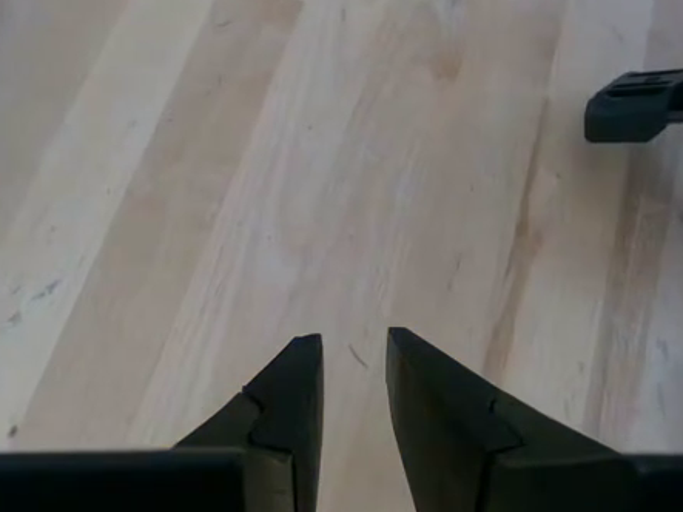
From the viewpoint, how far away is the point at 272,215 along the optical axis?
241mm

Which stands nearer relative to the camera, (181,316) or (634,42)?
(181,316)

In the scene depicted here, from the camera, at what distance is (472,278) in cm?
24.0

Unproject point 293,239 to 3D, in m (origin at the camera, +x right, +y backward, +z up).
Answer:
(-0.023, -0.239, 0.008)

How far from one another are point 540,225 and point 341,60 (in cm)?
13.3

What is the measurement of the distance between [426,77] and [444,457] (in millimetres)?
233

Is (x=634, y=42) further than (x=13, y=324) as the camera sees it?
Yes

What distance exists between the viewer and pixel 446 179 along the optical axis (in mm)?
253

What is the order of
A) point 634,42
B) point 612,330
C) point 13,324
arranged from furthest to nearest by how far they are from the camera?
point 634,42
point 612,330
point 13,324

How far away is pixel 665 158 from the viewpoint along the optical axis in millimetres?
266

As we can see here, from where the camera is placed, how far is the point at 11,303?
0.719 feet

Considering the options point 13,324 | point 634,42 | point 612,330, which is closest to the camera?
point 13,324

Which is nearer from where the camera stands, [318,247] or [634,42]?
[318,247]

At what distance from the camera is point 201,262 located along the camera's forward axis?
232 millimetres

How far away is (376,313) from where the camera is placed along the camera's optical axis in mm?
232

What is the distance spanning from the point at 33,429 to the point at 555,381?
0.231m

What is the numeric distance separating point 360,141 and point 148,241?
0.380ft

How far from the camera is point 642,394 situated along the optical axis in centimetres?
23.2

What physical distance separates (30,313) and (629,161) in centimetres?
30.3

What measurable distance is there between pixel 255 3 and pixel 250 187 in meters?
0.111

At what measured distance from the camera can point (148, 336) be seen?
220mm

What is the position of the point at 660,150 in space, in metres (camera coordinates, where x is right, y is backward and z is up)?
(0.163, -0.267, 0.054)

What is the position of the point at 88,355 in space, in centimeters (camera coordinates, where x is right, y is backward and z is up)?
(-11.4, -21.6, -4.5)
